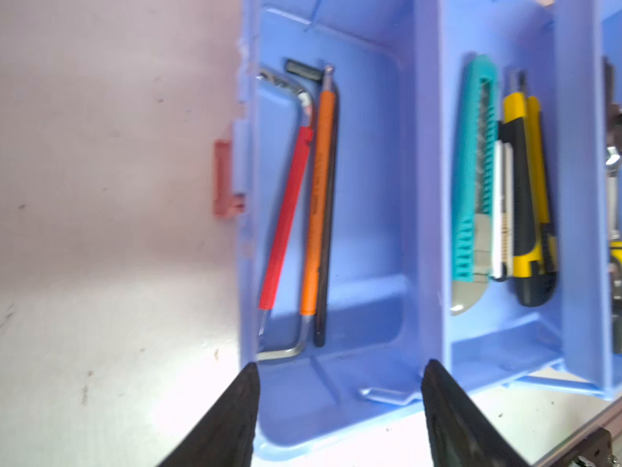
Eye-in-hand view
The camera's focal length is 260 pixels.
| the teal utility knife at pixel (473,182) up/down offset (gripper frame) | 3.9 cm up |
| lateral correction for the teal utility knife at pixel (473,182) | 8.4 cm to the right |
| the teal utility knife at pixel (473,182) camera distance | 16.2 cm |
